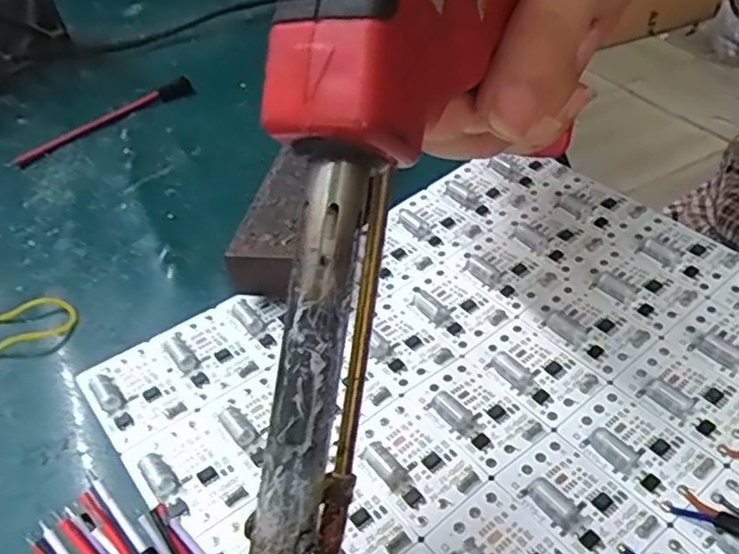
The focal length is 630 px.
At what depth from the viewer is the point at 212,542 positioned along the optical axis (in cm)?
16.9

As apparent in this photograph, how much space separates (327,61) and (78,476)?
0.145 meters

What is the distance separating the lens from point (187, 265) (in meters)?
0.262

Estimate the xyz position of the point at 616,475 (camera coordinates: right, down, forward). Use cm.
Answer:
(6.8, 5.5, 16.8)

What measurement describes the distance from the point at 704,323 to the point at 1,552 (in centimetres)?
21.8

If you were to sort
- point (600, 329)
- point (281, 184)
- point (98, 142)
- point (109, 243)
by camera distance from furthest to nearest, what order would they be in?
point (98, 142) → point (109, 243) → point (281, 184) → point (600, 329)

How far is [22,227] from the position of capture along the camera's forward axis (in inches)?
11.65

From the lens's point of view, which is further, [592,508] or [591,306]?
[591,306]

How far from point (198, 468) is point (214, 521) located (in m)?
0.019

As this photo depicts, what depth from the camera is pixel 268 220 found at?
0.765 ft

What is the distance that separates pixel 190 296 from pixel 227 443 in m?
0.073

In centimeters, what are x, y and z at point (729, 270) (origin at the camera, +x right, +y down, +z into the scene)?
(12.7, -0.3, 21.4)

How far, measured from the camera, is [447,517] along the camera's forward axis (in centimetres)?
16.5

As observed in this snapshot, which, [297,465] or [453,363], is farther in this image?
[453,363]

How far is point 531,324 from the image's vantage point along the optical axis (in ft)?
0.697

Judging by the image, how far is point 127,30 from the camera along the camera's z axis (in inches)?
17.75

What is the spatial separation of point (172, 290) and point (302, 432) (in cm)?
13.9

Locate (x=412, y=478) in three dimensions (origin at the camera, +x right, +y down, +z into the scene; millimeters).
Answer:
(12, 57, 175)

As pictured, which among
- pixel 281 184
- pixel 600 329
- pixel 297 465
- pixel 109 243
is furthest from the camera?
pixel 109 243

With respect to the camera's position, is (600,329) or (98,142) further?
(98,142)

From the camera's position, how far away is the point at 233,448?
0.623 ft

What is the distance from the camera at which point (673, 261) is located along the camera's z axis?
22.0 cm

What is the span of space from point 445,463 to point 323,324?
0.071 meters
